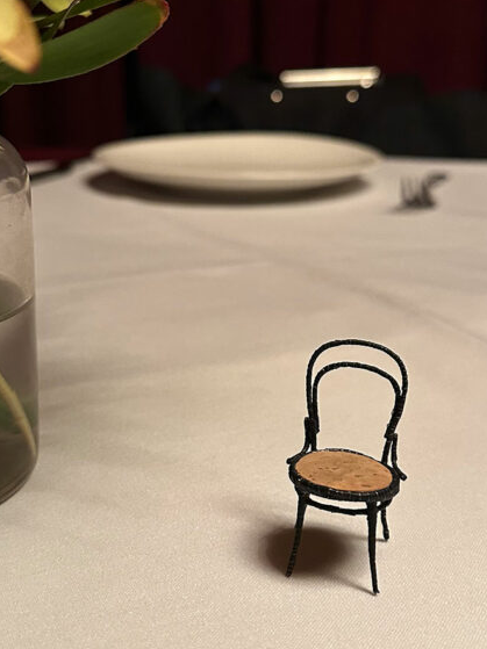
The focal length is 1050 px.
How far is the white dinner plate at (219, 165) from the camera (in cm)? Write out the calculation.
Opposite edges: (96, 164), (377, 164)
Actual size ≈ 29.3 cm
Size in pixels = 377 - 96 = 281 px
Depth = focal length × actual size / size in pixels = 1050 × 29.3 / 281 = 109.5 cm
